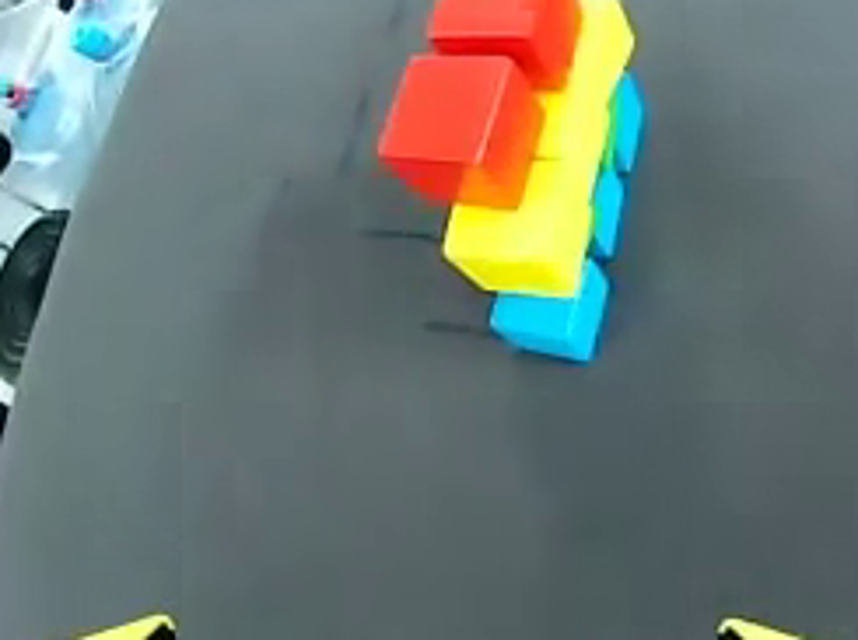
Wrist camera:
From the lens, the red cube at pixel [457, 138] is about 17.1 centimetres away.
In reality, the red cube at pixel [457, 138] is 3.7 centimetres wide.
